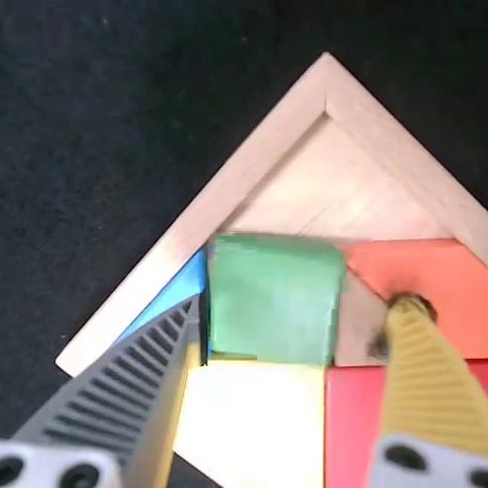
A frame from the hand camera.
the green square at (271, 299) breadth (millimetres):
35
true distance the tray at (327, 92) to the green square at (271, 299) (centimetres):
6
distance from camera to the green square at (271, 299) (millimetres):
128
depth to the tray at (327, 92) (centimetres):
11
